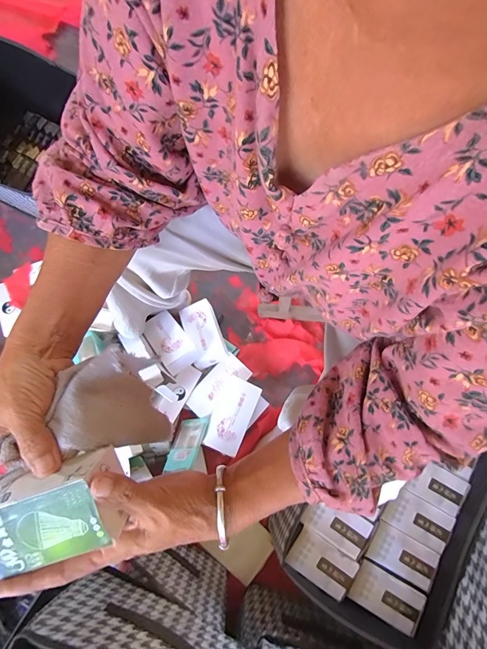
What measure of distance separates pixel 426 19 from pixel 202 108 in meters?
0.145

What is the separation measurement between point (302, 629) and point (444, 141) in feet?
2.554

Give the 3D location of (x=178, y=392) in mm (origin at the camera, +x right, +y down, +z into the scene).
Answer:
(-138, 143, 686)

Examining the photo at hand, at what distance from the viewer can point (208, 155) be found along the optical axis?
0.849ft

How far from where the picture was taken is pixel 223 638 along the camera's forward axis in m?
0.481

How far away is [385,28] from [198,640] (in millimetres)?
652

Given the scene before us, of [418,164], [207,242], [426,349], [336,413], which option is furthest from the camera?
[207,242]

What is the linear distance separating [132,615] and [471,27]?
2.085ft

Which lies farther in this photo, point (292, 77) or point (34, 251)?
point (34, 251)

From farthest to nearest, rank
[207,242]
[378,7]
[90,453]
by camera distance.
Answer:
[207,242]
[90,453]
[378,7]

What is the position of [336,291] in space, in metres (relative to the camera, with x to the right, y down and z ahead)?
(0.072, -0.025, 0.257)

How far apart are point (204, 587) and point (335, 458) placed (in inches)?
19.95

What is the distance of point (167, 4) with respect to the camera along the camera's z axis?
16.7 cm

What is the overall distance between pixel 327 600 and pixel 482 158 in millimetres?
675

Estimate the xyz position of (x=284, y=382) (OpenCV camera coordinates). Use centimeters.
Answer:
(10.2, 14.6, 82.4)

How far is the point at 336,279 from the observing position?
0.239 metres

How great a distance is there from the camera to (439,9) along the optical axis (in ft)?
0.362

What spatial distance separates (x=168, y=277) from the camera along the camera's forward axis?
499mm

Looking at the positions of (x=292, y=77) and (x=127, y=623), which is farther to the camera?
(x=127, y=623)

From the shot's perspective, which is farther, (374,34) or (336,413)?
(336,413)

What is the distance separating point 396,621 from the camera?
1.890 ft

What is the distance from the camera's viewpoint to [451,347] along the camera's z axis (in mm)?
201

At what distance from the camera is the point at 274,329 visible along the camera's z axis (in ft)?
2.624
